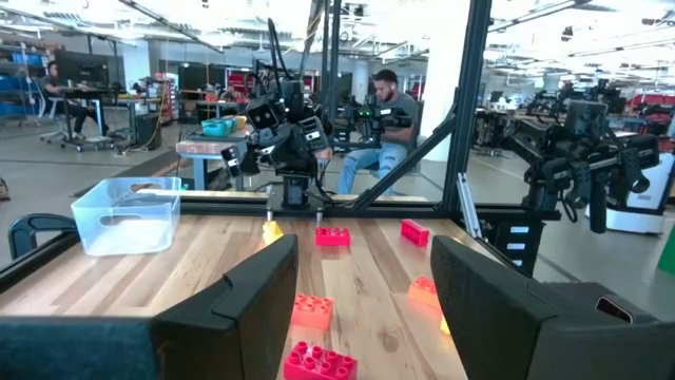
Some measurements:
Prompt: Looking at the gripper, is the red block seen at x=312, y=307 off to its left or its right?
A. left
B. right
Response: A

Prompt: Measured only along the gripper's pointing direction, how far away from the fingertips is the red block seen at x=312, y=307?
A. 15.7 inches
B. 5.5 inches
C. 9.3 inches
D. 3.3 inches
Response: C

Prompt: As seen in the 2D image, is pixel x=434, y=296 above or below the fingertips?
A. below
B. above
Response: A

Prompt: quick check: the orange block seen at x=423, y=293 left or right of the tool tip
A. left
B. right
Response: B

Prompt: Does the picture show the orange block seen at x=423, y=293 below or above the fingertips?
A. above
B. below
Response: B

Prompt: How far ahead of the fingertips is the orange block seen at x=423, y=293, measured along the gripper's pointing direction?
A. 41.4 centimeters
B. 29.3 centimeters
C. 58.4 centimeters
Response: B

